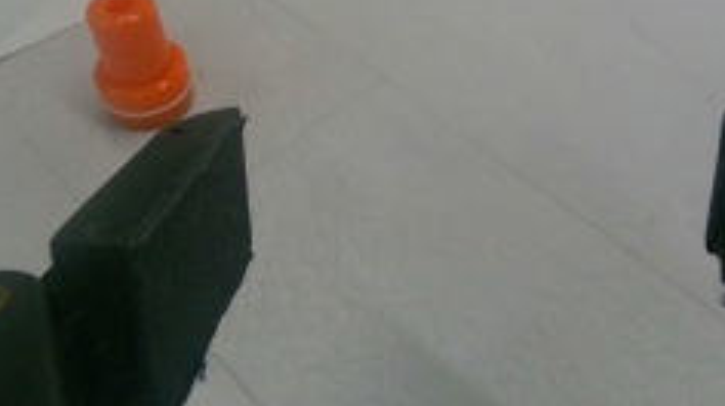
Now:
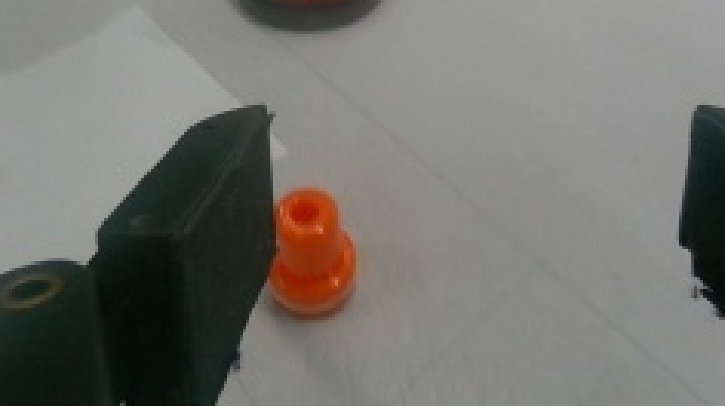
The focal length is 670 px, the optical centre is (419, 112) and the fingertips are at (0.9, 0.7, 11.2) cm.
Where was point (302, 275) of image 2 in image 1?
[128, 77]
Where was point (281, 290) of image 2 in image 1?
[108, 97]
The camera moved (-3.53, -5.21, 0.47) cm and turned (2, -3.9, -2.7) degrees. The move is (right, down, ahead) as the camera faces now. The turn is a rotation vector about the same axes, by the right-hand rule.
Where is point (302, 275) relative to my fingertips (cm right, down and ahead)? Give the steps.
Match in image 1: (128, 77)
Lens distortion: small
Without the rotation = (128, 77) rotated by (-2, 3.9, 2.7) degrees = (182, 89)
Disparity in y = 89 - 275 = -186 px
Pixels from centre = 89 - 112 = -23 px
Depth = (focal length * move down - pixels from centre * move ahead) / disparity = (670 * (-5.21) - (-23) * 0.47) / (-186) = (-3490.7 - (-10.81)) / (-186) = -3479.89 / (-186) = 18.7 cm
Right of the camera = (x - centre x) * depth / focal length = (302 - 419) * 18.7 / 670 = -3.3 cm
Down from the camera = (y - centre y) * depth / focal length = (275 - 112) * 18.7 / 670 = 4.5 cm
Offset = (right, down, depth) - fingertips = (-3.3, 4.5, 18.7) - (0.9, 0.7, 11.2) = (-4.2, 3.8, 7.5) cm
If I closed now, would that point be between the fingertips? no
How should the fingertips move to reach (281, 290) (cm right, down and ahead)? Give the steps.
Match in image 1: (108, 97)
Lens distortion: small
Without the rotation = (108, 97) rotated by (-2, 3.9, 2.7) degrees = (162, 107)
Disparity in y = 107 - 290 = -183 px
Pixels from centre = 107 - 112 = -5 px
Depth = (focal length * move down - pixels from centre * move ahead) / disparity = (670 * (-5.21) - (-5) * 0.47) / (-183) = (-3490.7 - (-2.35)) / (-183) = -3488.35 / (-183) = 19.1 cm
Right of the camera = (x - centre x) * depth / focal length = (281 - 419) * 19.1 / 670 = -3.9 cm
Down from the camera = (y - centre y) * depth / focal length = (290 - 112) * 19.1 / 670 = 5.1 cm
Offset = (right, down, depth) - fingertips = (-3.9, 5.1, 19.1) - (0.9, 0.7, 11.2) = (-4.8, 4.4, 7.9) cm
If I closed now, would that point be between the fingertips? no
